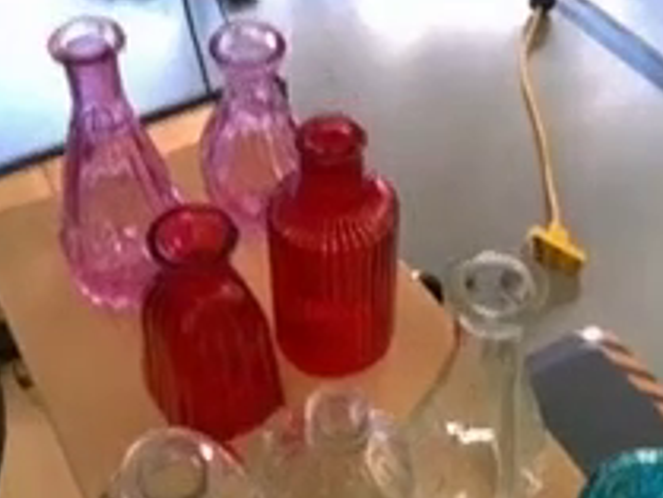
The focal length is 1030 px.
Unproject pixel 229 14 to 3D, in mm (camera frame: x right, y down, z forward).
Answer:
(-250, -573, 2492)

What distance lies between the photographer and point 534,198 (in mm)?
2045

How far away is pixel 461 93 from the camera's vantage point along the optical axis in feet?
7.465

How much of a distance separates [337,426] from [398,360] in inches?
4.81

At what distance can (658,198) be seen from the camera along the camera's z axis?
204.1 cm

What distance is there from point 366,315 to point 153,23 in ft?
6.872

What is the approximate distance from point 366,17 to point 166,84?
0.536 metres

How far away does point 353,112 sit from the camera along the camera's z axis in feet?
7.339

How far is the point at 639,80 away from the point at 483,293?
2064mm

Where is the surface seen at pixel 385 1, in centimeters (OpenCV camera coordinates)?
(12.9, -60.8, 253.6)

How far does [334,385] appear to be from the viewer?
19.30 inches

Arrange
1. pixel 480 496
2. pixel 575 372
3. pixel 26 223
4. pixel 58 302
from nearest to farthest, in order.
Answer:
pixel 480 496, pixel 58 302, pixel 26 223, pixel 575 372

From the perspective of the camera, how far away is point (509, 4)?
8.242 feet

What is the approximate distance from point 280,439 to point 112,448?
0.260ft

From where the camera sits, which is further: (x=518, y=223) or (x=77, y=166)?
(x=518, y=223)

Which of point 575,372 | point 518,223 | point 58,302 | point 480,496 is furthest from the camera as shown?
point 518,223

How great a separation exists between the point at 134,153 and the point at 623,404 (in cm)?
128.2

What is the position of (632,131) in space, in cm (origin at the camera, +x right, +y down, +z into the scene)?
(62.0, -24.5, 217.9)

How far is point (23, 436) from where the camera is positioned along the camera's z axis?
0.646 metres

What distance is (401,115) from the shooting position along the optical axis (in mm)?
2226

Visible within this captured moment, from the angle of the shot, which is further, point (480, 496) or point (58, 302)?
point (58, 302)

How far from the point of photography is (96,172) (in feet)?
1.612

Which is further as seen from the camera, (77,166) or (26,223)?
(26,223)
